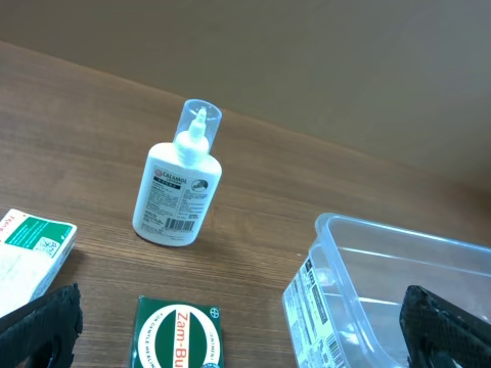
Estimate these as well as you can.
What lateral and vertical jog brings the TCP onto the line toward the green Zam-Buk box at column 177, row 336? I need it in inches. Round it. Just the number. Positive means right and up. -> [-2, -5]
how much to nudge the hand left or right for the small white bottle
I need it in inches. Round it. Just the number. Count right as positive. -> -2
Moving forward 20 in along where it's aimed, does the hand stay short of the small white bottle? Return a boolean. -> false
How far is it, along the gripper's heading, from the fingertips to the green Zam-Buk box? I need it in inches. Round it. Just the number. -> 3
